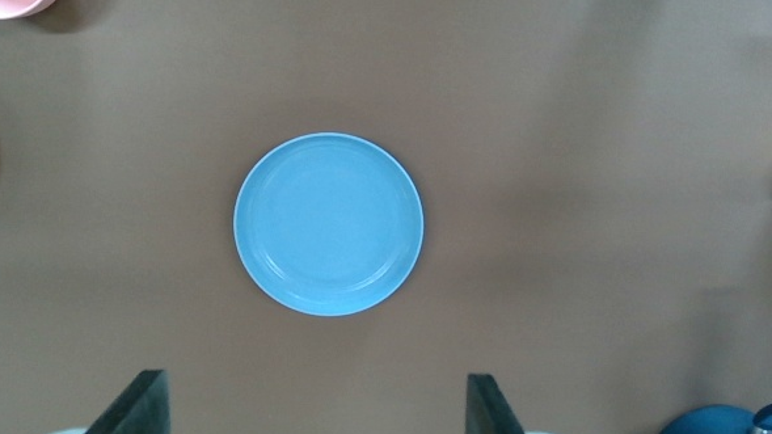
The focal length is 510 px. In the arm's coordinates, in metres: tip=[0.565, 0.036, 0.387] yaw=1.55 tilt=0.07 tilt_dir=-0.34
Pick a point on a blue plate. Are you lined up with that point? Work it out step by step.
Blue plate: pixel (328, 219)
Going straight down, the gripper lands at: (350, 190)
Gap right in the image ≈ -0.024 m
Gap up in the image ≈ -0.032 m
Image right, in the arm's axes = (cos(yaw), sin(yaw)) = (cos(1.55), sin(1.55)) = (0.021, 1.000)
Image up, in the arm's axes = (-sin(yaw), cos(yaw)) = (-1.000, 0.021)
Move = gap right · image right + gap up · image up = -0.024 · (0.021, 1.000) + (-0.032) · (-1.000, 0.021) = (0.031, -0.025) m
New position = tip + move = (0.565, 0.036) + (0.031, -0.025) = (0.596, 0.011) m
Length of the move = √(0.031² + (-0.025)²) = 0.040 m
Lined up (within 0.02 m)? 0.040 ≥ 0.02, so no
